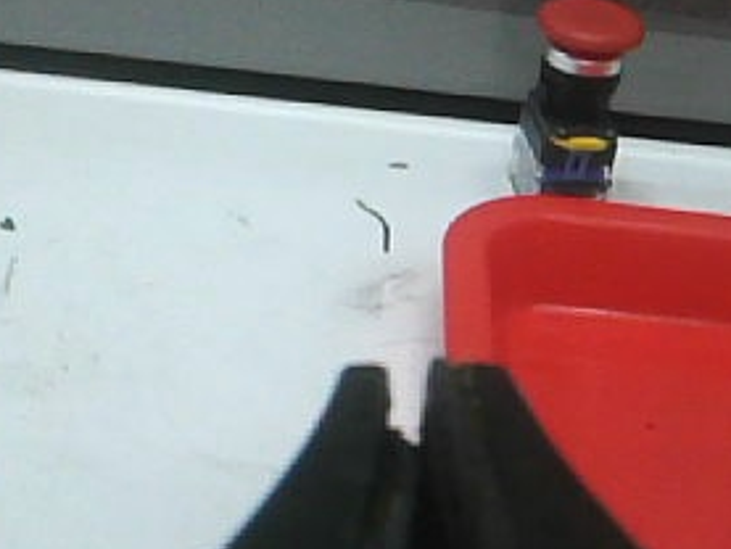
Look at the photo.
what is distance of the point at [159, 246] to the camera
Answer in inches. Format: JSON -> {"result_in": 17.4}
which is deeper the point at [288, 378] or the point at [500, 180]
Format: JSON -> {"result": "point at [500, 180]"}
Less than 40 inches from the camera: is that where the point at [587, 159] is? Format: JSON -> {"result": true}
